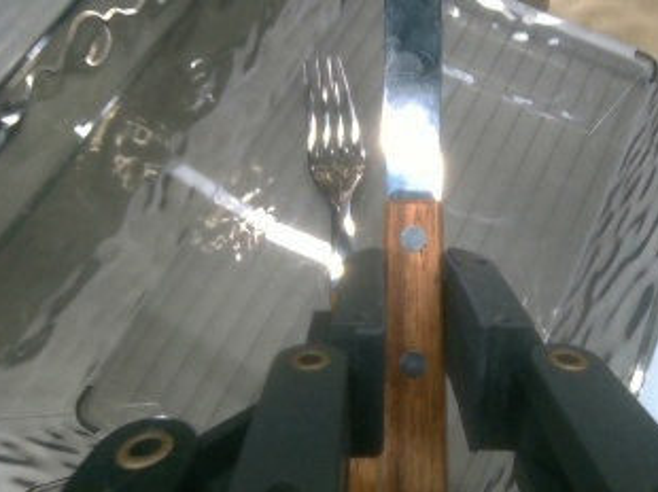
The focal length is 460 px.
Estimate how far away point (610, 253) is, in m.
0.160
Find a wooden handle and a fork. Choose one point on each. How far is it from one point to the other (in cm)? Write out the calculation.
Wooden handle: pixel (414, 469), depth ≈ 8.2 cm
Fork: pixel (334, 130), depth ≈ 20.7 cm
Gap across the image ≈ 9.7 cm
Depth gap = 20.7 - 8.2 = 12.5 cm
Total distance = sqrt(gap across the image^2 + depth gap^2) = sqrt(9.7^2 + 12.5^2) = 15.8 cm
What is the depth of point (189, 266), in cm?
18.9
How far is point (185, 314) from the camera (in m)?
0.183
